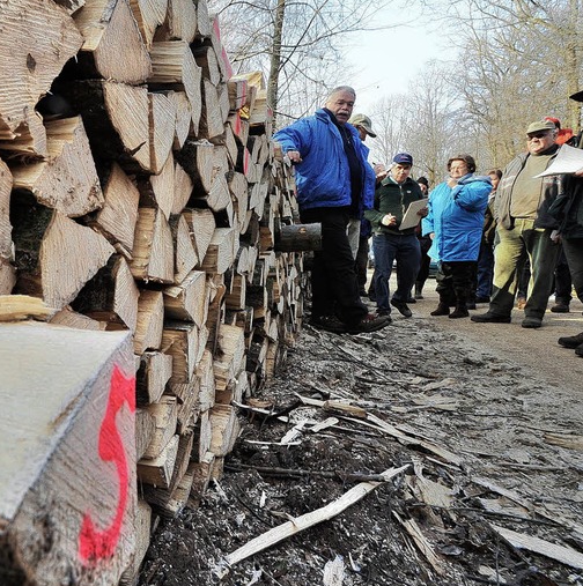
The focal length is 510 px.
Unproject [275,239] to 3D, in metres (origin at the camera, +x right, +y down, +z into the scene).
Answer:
(-0.10, -0.35, 3.40)

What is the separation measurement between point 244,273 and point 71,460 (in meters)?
2.08

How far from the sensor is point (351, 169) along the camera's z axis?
169 inches

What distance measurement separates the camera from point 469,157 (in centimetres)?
648

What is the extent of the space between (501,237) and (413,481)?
4563 millimetres

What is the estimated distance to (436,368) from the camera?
390 centimetres

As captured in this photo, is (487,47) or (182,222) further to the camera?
(487,47)

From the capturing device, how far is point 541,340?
15.7ft

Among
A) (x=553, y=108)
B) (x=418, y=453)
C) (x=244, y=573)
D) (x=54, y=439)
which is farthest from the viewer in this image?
(x=553, y=108)

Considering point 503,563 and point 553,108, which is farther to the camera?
point 553,108

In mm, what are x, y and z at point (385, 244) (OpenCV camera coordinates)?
(1098, -565, 5897)

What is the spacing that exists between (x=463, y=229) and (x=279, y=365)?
12.8ft

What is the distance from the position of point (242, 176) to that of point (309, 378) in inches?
54.0

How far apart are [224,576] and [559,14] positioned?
15.3 m

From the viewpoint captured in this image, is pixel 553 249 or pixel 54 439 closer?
pixel 54 439

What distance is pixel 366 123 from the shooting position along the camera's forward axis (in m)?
6.31

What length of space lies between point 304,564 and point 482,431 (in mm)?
1498

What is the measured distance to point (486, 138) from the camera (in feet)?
81.5

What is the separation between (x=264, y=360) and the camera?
2.89 m

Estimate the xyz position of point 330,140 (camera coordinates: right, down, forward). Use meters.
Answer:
(0.31, -1.23, 4.10)

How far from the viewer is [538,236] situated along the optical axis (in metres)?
5.38

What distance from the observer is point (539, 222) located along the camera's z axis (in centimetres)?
481

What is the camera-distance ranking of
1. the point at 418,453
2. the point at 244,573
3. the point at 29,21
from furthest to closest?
1. the point at 418,453
2. the point at 244,573
3. the point at 29,21
